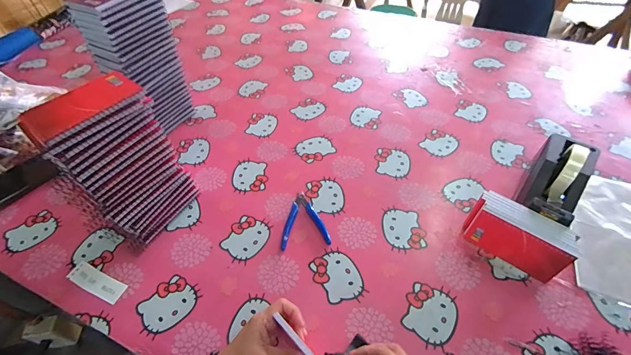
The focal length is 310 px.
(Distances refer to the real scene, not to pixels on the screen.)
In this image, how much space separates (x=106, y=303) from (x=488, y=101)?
35.73 inches

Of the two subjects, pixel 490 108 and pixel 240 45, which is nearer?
pixel 490 108

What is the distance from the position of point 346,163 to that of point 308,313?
309mm

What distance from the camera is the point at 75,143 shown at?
38.7 centimetres

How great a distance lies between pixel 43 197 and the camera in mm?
596

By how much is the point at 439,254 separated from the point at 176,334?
0.43m

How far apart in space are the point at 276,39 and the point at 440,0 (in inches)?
72.90

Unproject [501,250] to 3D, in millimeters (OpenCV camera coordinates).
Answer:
(304, 119, 499)

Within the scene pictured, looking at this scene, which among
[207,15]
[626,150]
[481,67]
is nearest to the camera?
[626,150]

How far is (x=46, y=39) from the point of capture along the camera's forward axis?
103.4 cm

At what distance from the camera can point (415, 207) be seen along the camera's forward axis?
57.1 centimetres

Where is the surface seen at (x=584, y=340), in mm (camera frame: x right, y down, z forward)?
(368, 222, 417)

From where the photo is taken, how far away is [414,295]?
0.47 meters

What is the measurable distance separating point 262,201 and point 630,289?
0.61m

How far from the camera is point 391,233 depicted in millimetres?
540

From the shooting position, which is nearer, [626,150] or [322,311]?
[322,311]

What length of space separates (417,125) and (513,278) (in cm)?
37.5

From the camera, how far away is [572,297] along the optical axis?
1.509ft

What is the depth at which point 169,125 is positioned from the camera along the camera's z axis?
713mm

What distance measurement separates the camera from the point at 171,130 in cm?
72.1

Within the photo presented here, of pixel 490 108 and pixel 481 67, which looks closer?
pixel 490 108

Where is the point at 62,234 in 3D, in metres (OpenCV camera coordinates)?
(-0.459, 0.103, 0.555)

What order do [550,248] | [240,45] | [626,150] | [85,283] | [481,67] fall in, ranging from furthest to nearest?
[240,45] → [481,67] → [626,150] → [85,283] → [550,248]
